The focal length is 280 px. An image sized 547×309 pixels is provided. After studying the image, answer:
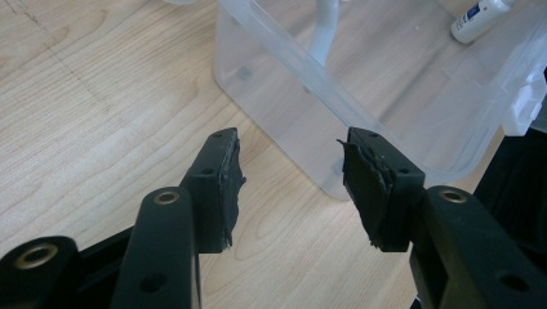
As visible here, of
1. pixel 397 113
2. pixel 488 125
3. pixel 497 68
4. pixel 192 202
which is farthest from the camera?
pixel 397 113

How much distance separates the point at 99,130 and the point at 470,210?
224mm

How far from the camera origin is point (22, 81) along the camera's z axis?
0.660 feet

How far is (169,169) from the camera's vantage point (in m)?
0.208

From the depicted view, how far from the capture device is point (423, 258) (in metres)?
0.072

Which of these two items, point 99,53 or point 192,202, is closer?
point 192,202

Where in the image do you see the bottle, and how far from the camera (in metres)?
(481, 16), 0.304 metres

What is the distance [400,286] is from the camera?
0.226m

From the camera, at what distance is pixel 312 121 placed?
19.6 cm

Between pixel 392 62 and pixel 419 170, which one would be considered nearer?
pixel 419 170

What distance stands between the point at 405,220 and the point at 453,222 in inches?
0.74

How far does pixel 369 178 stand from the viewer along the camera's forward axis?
89 mm

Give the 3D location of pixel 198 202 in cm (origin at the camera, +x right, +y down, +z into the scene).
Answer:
(-2.1, 1.4, 7.9)

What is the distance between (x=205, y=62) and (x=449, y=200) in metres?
0.222

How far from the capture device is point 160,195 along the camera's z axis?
0.245ft

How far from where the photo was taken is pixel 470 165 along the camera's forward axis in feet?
0.481

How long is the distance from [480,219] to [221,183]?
0.211 feet

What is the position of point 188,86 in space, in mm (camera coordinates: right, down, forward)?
(-70, -57, 233)
